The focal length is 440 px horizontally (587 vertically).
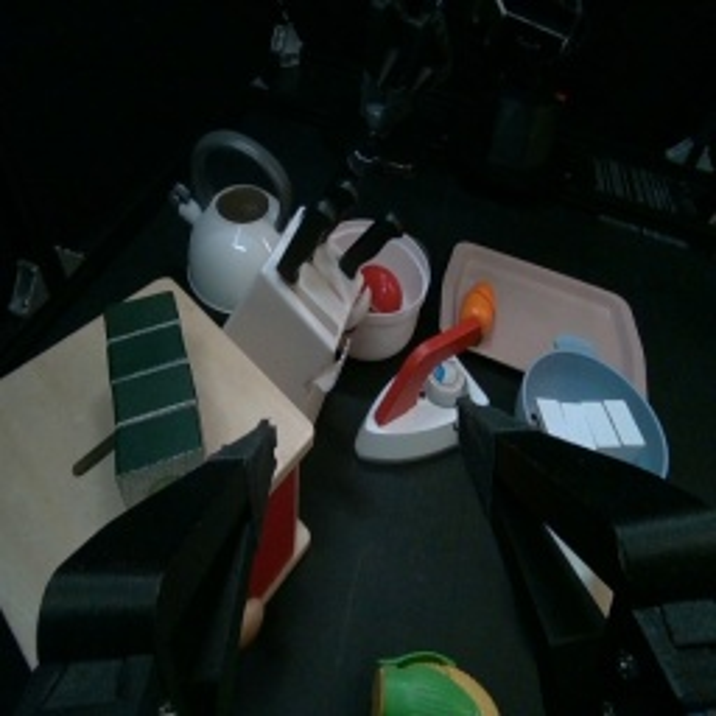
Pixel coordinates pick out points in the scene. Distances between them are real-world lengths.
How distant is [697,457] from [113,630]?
556mm

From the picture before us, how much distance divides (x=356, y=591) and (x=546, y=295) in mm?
393

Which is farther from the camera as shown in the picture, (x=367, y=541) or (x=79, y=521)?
(x=367, y=541)

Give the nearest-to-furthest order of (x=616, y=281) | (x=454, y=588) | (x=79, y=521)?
(x=79, y=521) → (x=454, y=588) → (x=616, y=281)

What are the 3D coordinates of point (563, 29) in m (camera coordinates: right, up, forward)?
(0.247, 0.302, 0.525)

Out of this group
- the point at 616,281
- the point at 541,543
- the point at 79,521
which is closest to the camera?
the point at 541,543

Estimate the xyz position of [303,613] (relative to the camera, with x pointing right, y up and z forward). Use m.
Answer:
(-0.042, -0.143, 0.330)

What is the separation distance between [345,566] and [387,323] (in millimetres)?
182

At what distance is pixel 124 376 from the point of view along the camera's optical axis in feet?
0.782

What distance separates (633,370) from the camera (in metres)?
0.504

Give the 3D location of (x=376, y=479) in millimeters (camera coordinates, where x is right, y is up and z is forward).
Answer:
(15, -81, 398)

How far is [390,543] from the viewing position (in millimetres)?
367

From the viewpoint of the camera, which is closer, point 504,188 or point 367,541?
point 367,541

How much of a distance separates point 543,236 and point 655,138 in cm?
36.4

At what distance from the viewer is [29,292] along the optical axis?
44.7cm

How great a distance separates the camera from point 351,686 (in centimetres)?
30.7

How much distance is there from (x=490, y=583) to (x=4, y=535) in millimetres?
326

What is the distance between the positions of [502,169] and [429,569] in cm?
50.5

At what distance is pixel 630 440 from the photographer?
39.3cm

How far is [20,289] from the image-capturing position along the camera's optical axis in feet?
1.455

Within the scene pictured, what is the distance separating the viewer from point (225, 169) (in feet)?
2.181

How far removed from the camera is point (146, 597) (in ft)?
0.192

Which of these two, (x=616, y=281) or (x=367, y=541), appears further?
(x=616, y=281)
